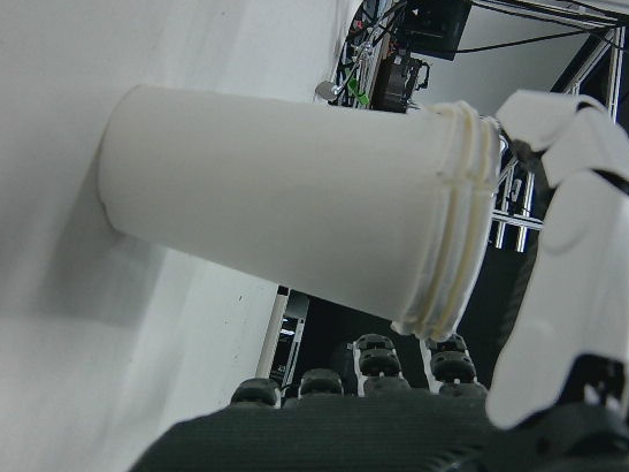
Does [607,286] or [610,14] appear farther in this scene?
[610,14]

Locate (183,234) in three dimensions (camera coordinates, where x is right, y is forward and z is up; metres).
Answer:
(-0.042, 0.174, 0.001)

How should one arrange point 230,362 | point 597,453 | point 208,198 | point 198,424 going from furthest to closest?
point 230,362 > point 208,198 > point 198,424 > point 597,453

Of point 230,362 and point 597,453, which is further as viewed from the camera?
point 230,362

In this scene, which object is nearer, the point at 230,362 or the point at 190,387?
the point at 190,387

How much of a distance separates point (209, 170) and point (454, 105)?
79mm

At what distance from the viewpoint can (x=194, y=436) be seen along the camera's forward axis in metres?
0.09

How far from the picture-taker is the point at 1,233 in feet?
0.44

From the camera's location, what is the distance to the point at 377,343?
7.40 inches

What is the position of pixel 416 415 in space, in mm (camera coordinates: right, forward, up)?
(18, 90, -31)

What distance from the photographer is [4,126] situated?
0.413 ft

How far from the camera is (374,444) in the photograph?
0.272 ft

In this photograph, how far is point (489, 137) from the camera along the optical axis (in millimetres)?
152

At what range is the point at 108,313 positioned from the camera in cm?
19.9

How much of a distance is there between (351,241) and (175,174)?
0.06m

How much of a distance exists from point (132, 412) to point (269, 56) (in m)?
0.22

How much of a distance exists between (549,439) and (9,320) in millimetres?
134

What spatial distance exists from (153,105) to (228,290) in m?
0.21

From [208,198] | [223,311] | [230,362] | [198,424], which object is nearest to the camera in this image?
[198,424]

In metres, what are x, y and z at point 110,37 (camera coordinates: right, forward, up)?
(-0.060, 0.161, 0.059)

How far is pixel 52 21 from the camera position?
135mm

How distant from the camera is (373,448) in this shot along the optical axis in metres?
0.08
